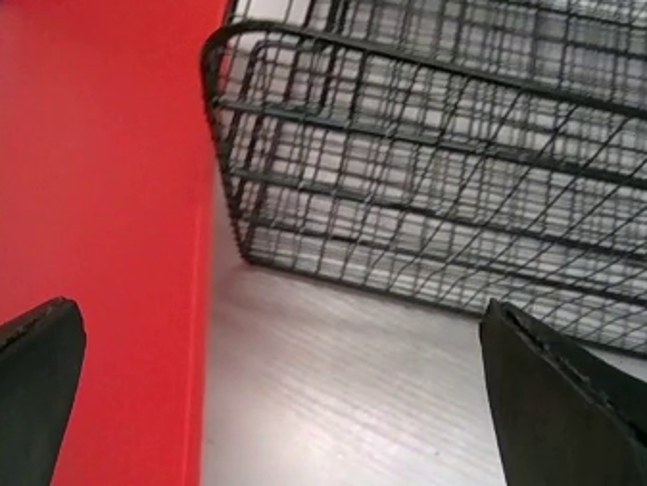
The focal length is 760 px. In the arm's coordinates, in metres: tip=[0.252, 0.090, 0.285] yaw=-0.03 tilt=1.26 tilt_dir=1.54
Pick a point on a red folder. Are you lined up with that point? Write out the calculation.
Red folder: at (85, 185)
Going straight down, the gripper lands at: (298, 451)
Gap right in the image ≈ -0.096 m
Gap up in the image ≈ 0.103 m
Image right, in the arm's axes = (cos(yaw), sin(yaw)) = (cos(-0.03), sin(-0.03)) = (1.000, -0.030)
Image up, in the arm's axes = (-sin(yaw), cos(yaw)) = (0.030, 1.000)
Move = gap right × image right + gap up × image up = -0.096 × (1.000, -0.030) + 0.103 × (0.030, 1.000) = (-0.093, 0.106) m
Goal = tip + move = (0.252, 0.090) + (-0.093, 0.106) = (0.159, 0.196) m
Length of the move = √((-0.093)² + 0.106²) = 0.141 m
Lined up (within 0.02 m)? 0.141 ≥ 0.02, so no
